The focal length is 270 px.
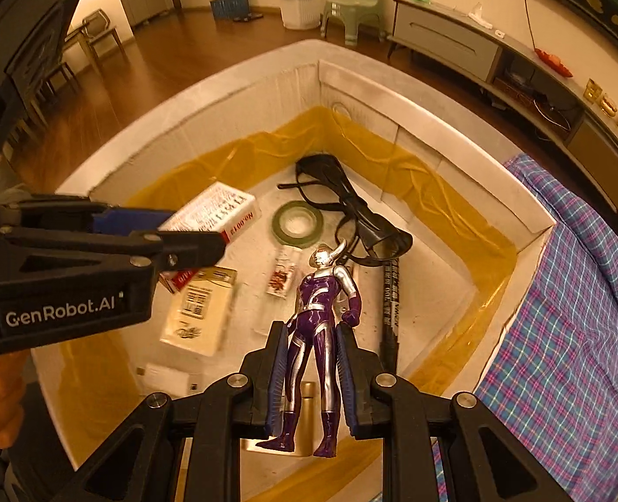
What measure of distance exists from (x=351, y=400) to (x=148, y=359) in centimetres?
17.8

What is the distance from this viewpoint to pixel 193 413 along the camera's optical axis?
65 millimetres

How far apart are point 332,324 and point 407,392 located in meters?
0.05

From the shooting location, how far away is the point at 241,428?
2.47 inches

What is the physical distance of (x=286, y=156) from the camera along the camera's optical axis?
0.886 feet

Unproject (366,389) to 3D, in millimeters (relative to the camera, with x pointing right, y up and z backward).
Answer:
(18, -43, -74)

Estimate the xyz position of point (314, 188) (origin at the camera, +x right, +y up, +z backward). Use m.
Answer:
(0.006, 0.065, -0.276)

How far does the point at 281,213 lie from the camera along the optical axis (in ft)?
0.83

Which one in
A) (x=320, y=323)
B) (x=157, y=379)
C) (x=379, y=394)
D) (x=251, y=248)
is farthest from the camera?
(x=251, y=248)

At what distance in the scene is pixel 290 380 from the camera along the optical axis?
0.10 m

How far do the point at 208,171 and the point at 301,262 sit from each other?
116 millimetres

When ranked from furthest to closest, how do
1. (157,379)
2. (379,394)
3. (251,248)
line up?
(251,248), (157,379), (379,394)

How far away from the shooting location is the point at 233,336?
0.638 ft

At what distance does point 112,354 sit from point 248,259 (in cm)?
14.7

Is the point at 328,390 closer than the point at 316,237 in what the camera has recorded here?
Yes

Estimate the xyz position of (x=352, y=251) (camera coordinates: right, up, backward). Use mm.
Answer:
(39, 0, -242)

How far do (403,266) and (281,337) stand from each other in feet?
0.57

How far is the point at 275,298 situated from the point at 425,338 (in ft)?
0.45

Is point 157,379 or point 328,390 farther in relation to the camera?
point 157,379

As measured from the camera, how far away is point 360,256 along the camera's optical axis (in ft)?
0.79

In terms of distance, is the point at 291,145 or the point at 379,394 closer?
the point at 379,394

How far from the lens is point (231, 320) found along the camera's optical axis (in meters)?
0.20

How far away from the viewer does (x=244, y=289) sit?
0.21m
